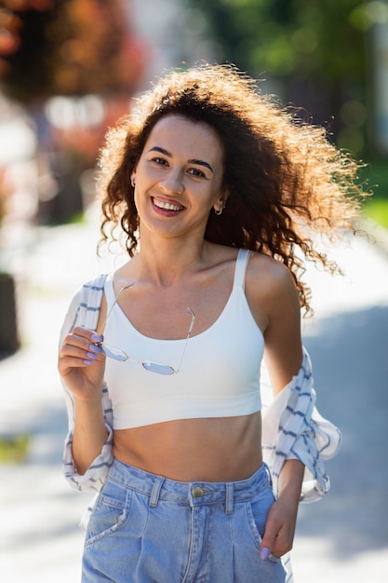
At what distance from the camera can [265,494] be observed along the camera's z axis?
290cm

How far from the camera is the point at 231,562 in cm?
279

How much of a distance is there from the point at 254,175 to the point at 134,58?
3174 centimetres

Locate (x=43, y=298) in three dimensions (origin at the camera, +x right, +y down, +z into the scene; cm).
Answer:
(-162, 7, 1268)

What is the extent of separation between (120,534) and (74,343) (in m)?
0.48

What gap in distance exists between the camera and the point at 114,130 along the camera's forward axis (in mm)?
3598

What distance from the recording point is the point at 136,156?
130 inches

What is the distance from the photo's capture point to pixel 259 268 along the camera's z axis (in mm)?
3004

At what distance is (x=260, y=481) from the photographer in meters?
2.91

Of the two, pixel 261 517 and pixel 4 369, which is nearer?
pixel 261 517

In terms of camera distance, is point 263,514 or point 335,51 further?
point 335,51

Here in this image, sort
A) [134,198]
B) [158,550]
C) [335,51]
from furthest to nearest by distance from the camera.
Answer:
1. [335,51]
2. [134,198]
3. [158,550]

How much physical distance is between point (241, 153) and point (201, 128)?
0.15m

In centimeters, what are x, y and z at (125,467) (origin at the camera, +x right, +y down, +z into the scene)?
(-17, 43, 290)

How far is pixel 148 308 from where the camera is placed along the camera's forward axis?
2.98 m

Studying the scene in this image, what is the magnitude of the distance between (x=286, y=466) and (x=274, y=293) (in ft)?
1.48

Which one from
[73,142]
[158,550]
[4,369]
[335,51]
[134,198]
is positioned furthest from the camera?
[335,51]

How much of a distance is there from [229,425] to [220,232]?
0.65 metres

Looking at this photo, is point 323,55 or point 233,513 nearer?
point 233,513

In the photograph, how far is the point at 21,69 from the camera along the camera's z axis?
18.9m

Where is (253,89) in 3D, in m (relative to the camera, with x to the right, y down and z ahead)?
(0.17, -0.57, 3.37)

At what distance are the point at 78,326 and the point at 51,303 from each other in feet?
31.5

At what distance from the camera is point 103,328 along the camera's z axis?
9.80ft
